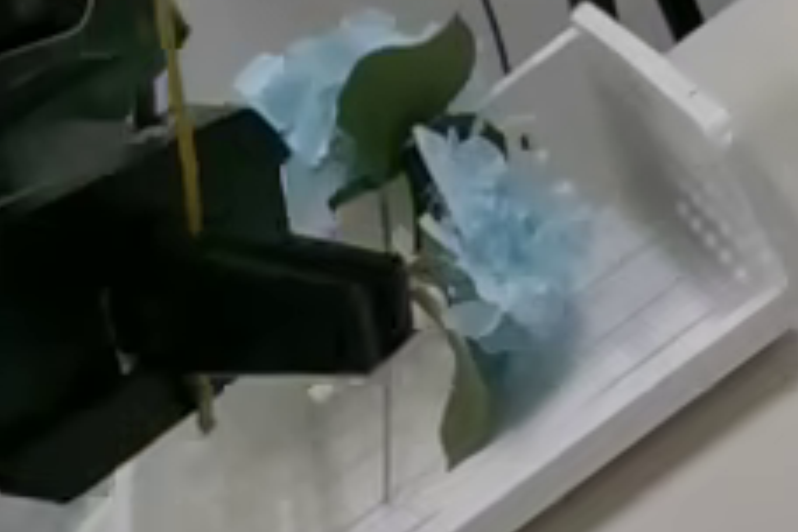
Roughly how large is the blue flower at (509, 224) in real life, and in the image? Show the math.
True size ≈ 10.9 cm
Opposite edges: (503, 151), (520, 347)
Size in pixels = √((520 − 503)² + (347 − 151)²) = 197 px
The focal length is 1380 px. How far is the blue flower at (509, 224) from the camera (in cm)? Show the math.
Depth = focal length × true size ÷ size in pixels = 1380 × 10.9 ÷ 197 = 76.4 cm
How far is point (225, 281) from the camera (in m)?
0.301
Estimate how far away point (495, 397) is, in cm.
79.0
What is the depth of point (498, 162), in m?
0.745
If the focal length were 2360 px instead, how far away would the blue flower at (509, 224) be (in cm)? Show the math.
Depth = focal length × true size ÷ size in pixels = 2360 × 10.9 ÷ 197 = 130.6 cm
